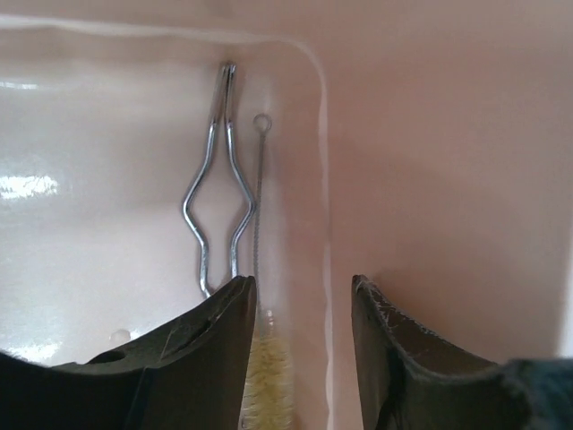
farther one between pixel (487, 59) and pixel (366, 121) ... pixel (366, 121)
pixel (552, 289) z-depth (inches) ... 3.1
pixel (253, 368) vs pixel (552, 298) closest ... pixel (552, 298)
